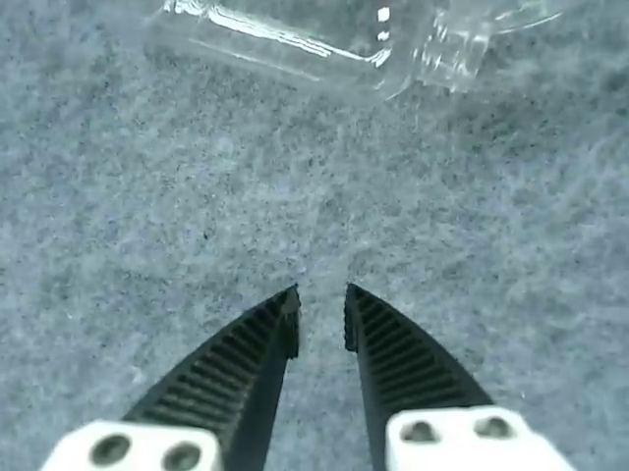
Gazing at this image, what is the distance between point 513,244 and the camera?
134mm

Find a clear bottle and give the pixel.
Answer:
(286, 44)

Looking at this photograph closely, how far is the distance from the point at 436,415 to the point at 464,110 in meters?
0.094

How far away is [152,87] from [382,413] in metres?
0.132

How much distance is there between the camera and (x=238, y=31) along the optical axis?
0.491ft

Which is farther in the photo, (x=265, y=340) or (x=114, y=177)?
(x=114, y=177)

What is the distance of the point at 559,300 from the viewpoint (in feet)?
0.432

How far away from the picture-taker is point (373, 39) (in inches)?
5.55

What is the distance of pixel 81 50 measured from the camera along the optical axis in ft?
0.529

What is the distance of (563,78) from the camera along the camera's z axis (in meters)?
0.131

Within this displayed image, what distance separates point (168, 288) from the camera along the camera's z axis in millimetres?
156

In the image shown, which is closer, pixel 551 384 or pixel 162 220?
pixel 551 384

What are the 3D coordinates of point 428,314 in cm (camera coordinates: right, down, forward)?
(3.6, 2.5, 13.9)

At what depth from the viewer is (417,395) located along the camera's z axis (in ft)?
0.286

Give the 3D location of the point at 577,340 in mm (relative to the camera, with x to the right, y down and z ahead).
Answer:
(77, 31, 131)

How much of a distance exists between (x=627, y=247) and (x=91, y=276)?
0.572 ft

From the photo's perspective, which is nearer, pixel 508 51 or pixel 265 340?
pixel 265 340

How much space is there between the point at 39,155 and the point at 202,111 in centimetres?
6.6
